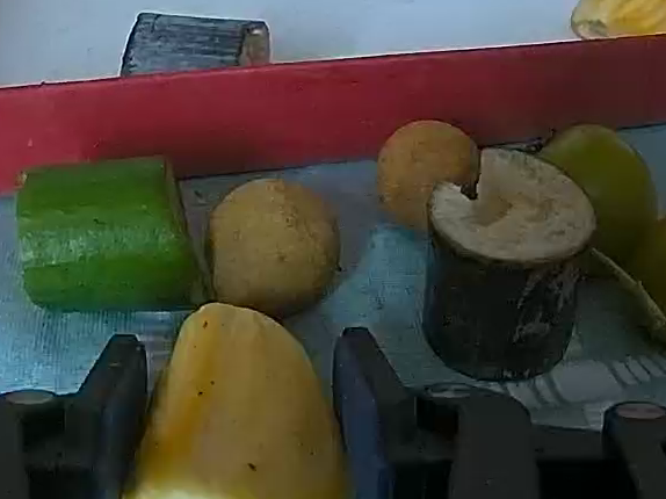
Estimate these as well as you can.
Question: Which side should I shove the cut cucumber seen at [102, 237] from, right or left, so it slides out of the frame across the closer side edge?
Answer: right

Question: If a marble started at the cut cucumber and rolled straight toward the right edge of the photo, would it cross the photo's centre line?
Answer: yes

